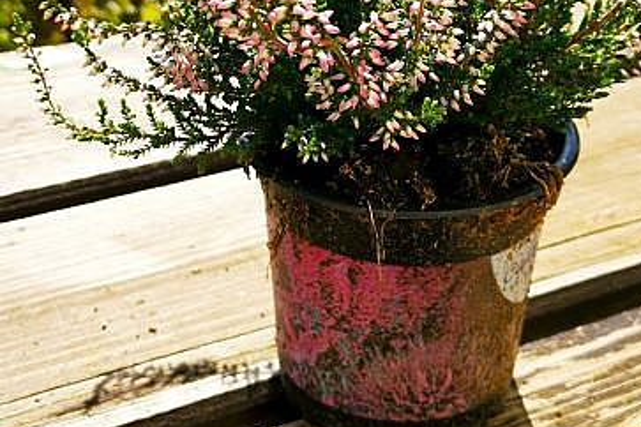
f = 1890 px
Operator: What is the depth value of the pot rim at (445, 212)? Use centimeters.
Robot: 65.0 cm
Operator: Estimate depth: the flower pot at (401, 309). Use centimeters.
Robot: 67.3 cm
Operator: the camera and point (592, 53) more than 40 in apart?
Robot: no
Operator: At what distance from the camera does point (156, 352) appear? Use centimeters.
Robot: 72.7 cm
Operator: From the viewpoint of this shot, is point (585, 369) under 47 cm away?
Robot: no
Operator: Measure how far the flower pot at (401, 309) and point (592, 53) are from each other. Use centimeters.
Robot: 11.4 cm
